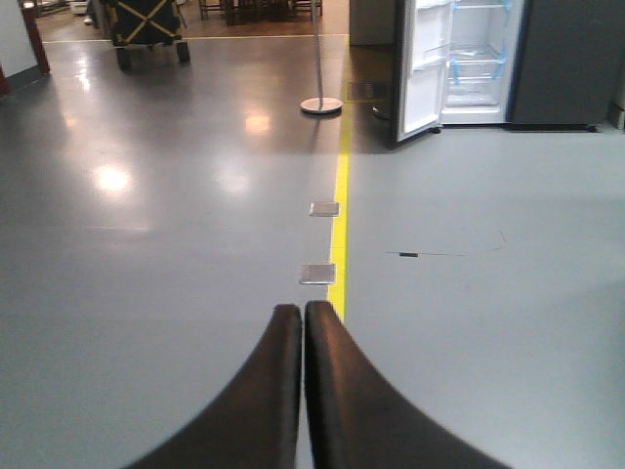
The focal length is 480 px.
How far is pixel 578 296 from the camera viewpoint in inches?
56.65

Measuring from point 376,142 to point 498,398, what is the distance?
1.594 meters

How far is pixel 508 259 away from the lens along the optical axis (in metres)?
1.703

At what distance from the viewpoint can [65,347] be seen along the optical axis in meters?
1.380

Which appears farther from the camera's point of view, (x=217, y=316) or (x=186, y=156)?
(x=186, y=156)

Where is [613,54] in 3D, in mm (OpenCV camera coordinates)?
(1517, -774, 2354)

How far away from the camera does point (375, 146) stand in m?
2.549

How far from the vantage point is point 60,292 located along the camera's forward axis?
159.5cm

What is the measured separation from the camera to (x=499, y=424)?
1.163 metres

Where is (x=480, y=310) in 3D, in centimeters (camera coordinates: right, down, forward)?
(55.5, 29.7, 149.7)

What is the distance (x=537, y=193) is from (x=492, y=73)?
0.874m

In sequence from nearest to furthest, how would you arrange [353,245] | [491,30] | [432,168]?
[353,245]
[432,168]
[491,30]

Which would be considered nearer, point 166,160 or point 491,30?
point 166,160

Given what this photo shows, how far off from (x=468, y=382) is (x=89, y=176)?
1.941 metres

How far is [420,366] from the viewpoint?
1.321 m

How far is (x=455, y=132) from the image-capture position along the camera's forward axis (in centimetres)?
261.1

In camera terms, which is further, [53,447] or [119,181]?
[119,181]

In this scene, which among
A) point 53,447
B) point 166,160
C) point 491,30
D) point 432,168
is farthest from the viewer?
point 491,30

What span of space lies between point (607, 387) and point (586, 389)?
0.173 ft

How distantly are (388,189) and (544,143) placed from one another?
34.34 inches

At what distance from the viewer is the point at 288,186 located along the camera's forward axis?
7.571ft

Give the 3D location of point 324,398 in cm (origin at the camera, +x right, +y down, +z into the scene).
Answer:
(0.4, 3.3, 8.7)

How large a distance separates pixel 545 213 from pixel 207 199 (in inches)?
55.21
